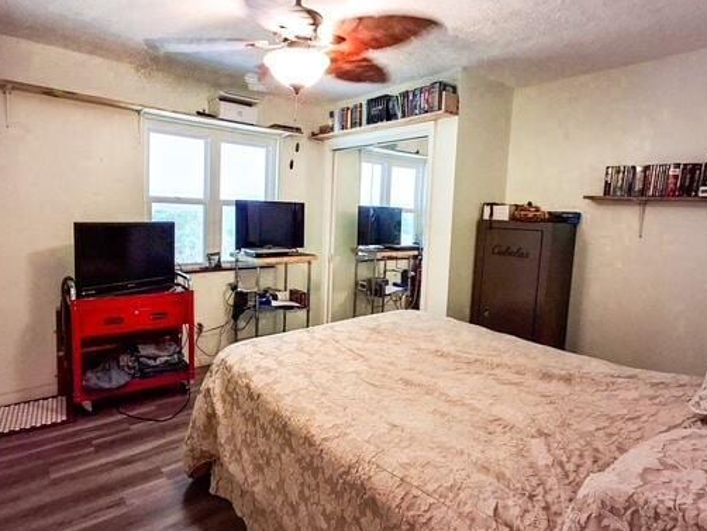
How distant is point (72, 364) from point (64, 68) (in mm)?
1928

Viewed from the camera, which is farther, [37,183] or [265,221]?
[265,221]

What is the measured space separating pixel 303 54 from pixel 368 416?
1.52m

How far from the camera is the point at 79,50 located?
2.66 m

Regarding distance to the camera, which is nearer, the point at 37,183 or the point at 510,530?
the point at 510,530

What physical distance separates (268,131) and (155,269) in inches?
61.5

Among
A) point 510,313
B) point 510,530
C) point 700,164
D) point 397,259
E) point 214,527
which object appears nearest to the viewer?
point 510,530

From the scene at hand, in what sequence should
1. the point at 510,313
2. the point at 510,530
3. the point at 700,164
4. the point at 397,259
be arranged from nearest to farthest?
the point at 510,530
the point at 700,164
the point at 510,313
the point at 397,259

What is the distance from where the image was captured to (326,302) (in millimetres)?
4422

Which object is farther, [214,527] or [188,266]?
[188,266]

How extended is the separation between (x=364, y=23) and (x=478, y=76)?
1.22 metres

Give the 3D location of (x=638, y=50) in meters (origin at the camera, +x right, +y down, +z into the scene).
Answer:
(1.66, -1.26, 2.62)

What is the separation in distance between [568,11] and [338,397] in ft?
6.91

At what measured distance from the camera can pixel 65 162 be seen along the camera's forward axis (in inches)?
108

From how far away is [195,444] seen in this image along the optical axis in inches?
76.1

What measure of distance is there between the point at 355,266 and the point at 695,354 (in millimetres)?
2823

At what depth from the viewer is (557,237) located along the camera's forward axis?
9.85ft

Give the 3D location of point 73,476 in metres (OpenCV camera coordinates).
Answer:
(-1.37, 1.03, 2.02)

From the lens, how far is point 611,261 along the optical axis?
3.03 m

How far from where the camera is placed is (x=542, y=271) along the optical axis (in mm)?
3009

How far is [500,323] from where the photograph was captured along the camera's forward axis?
326 centimetres

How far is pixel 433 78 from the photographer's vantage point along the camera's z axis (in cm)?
322

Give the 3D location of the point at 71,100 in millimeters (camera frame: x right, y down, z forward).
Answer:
(-1896, -1107, 2710)
